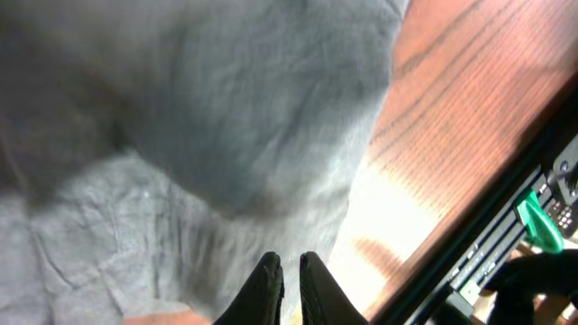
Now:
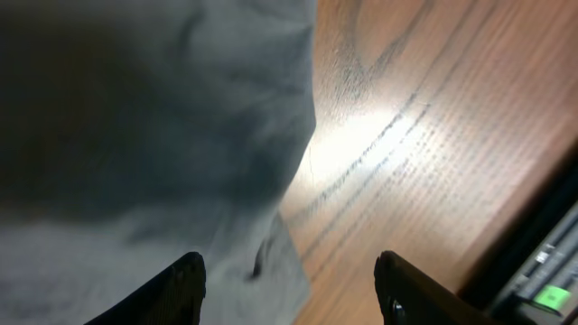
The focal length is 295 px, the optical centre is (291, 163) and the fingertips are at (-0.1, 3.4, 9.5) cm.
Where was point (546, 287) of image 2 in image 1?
[468, 281]
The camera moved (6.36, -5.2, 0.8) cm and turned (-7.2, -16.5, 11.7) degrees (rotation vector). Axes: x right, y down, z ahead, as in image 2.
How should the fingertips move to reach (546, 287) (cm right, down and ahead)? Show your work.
In image 1: (468, 281)
Lens distortion: small
Without the rotation = (468, 281) rotated by (7.2, 16.5, -11.7) degrees = (625, 209)
Disparity in x = 625 - 546 = 79 px
Pixels from centre = 625 - 291 = 334 px
Depth = (focal length × move right - pixels from centre × move ahead) / disparity = (295 × 6.36 - 334 × 0.8) / 79 = (1876.2 - 267.2) / 79 = 1609 / 79 = 20.4 cm
Right of the camera ≈ 17.9 cm
Down from the camera ≈ 8.8 cm
From the fingertips = (right, down, depth) - fingertips = (17.9, 8.8, 20.4) - (-0.1, 3.4, 9.5) = (18.0, 5.4, 10.9) cm
Is that point where the fingertips would close? no
